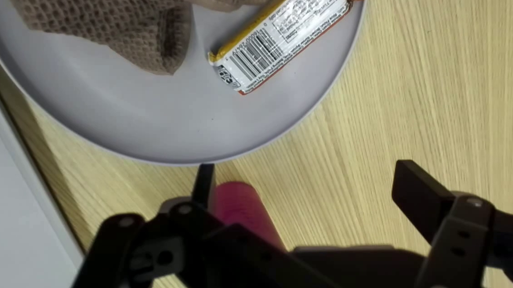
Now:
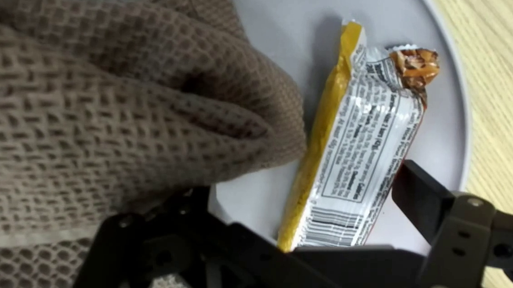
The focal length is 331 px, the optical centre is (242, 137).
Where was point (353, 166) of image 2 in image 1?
[298, 17]
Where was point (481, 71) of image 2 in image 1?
[380, 0]
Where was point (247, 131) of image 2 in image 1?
out of view
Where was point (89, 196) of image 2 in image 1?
out of view
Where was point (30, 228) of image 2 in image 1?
out of view
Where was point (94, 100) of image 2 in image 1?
out of view
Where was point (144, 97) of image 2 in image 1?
out of view
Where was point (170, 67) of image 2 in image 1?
out of view
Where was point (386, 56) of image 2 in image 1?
out of view
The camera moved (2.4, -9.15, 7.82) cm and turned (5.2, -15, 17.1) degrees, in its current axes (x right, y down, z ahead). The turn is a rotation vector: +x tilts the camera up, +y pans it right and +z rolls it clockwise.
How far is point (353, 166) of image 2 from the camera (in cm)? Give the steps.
Same point in image 1: (298, 17)
Lens distortion: small
Without the rotation = (298, 17) rotated by (-5.2, 15, -17.1) degrees = (353, 18)
Disparity in y = 18 - 166 = -148 px
Pixels from centre = 18 - 137 = -119 px
Depth = (focal length * move down - pixels from centre * move ahead) / disparity = (331 * (-9.15) - (-119) * 7.82) / (-148) = (-3028.65 - (-930.58)) / (-148) = -2098.07 / (-148) = 14.2 cm
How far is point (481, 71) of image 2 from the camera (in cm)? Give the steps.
Same point in image 1: (380, 0)
Lens distortion: small
Without the rotation = (380, 0) rotated by (-5.2, 15, -17.1) degrees = (437, -33)
Disparity in y = -33 - 71 = -104 px
Pixels from centre = -33 - 137 = -170 px
Depth = (focal length * move down - pixels from centre * move ahead) / disparity = (331 * (-9.15) - (-170) * 7.82) / (-104) = (-3028.65 - (-1329.4)) / (-104) = -1699.25 / (-104) = 16.3 cm
